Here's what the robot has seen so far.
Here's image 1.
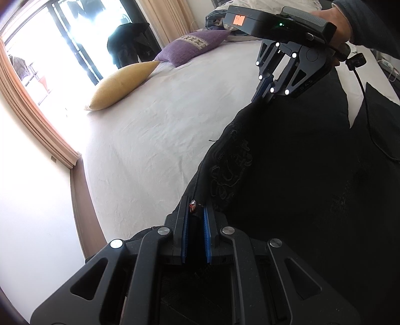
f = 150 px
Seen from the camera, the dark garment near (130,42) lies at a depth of 149.6 cm.
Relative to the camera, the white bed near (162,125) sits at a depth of 42.8 cm.
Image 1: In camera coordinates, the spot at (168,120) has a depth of 43.3 cm.
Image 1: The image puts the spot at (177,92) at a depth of 55.0 cm.
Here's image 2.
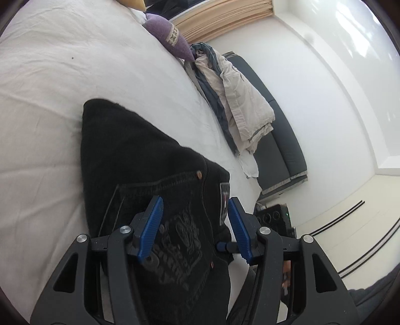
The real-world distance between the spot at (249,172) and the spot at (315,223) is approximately 168.4 cm.
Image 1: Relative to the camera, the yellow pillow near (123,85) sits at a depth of 67.4 cm.
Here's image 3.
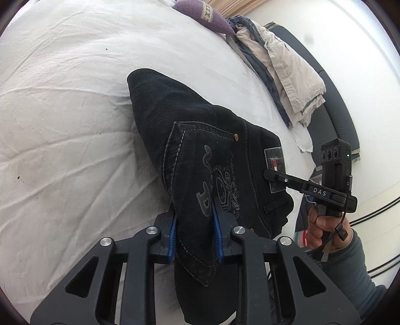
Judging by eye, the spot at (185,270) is 8.7 cm from the camera.
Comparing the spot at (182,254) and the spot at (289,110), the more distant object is the spot at (289,110).
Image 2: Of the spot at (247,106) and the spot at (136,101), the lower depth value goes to the spot at (136,101).
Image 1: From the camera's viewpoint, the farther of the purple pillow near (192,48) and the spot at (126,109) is the purple pillow near (192,48).
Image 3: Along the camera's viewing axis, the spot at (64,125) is 10.4 cm out.
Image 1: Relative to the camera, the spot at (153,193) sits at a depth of 29.0 cm.
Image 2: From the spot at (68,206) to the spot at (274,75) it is 265.5 cm.
